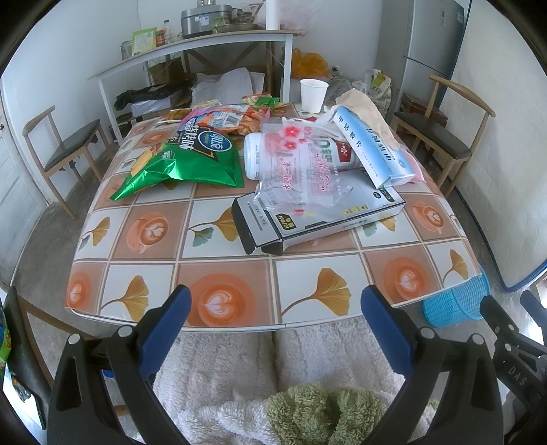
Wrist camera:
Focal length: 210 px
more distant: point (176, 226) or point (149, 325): point (176, 226)
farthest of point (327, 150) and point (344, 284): point (327, 150)
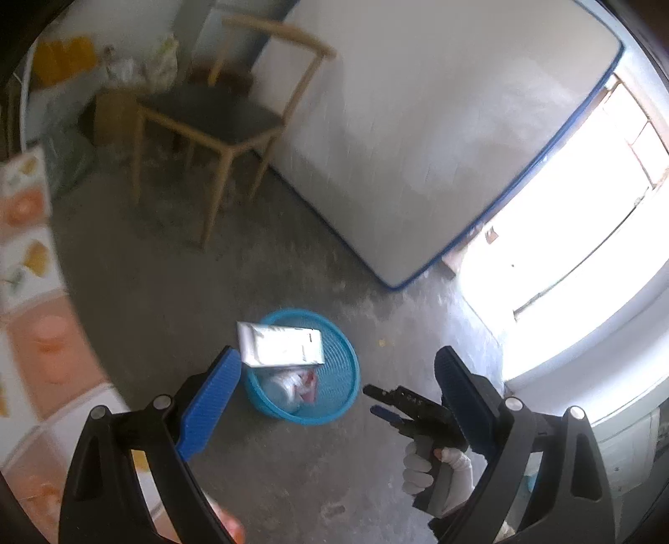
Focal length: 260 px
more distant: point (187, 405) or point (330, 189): point (330, 189)
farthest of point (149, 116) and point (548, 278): point (548, 278)
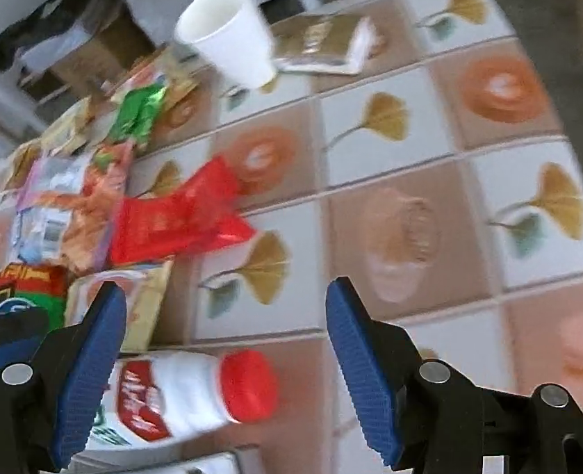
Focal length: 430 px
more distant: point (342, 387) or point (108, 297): point (342, 387)
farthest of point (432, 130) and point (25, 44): point (25, 44)
